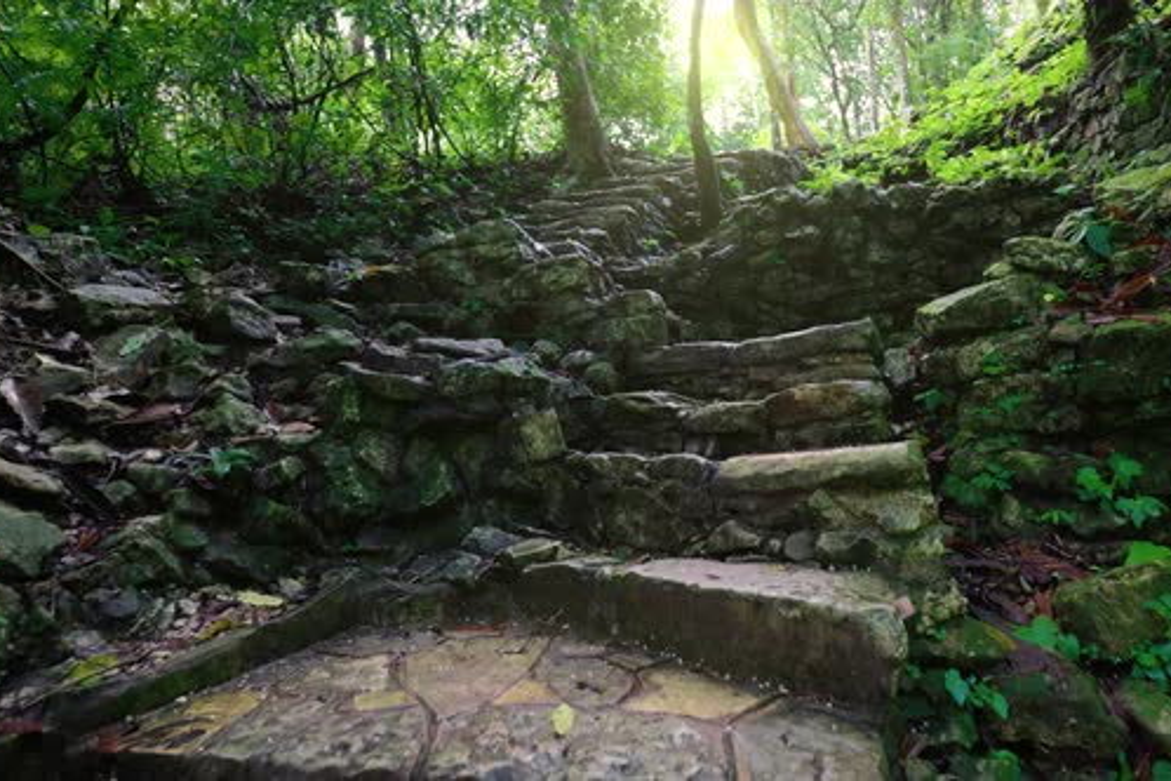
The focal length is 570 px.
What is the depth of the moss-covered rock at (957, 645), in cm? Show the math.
Endpoints: (912, 639), (1015, 645)
Physical size ≈ 37.9 cm
Apparent size = √((1015 − 912)² + (645 − 639)²) = 103 px
Depth = focal length × physical size / apparent size = 570 × 37.9 / 103 = 209.7 cm
